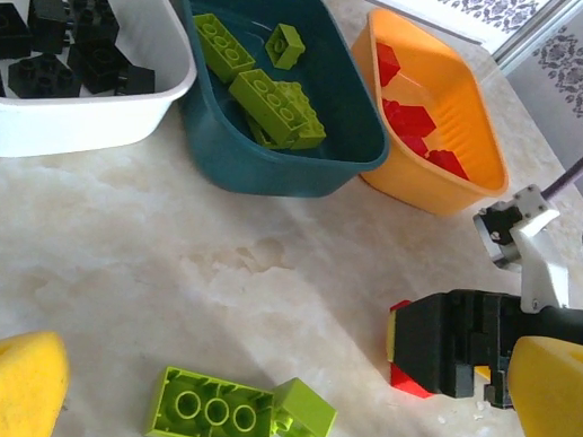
If a banner gradually covered the image from the bottom up, which of the green lego located at column 228, row 59 or the lime green brick located at column 306, row 417 would be hidden first?
the lime green brick
Which direction should the green lego located at column 228, row 59 be pushed, away from the camera or toward the camera, so it ends up the same distance from the lens as the lime green brick located at column 306, row 417?
toward the camera
If the next step is backing off from the green lego located at column 228, row 59, which way, left or right in the camera image, should the gripper head?
right
Using the usual image convention with the origin at the top-left corner, which has a smaller row index: the green lego located at column 228, row 59 or the lime green brick located at column 306, row 417?
the green lego
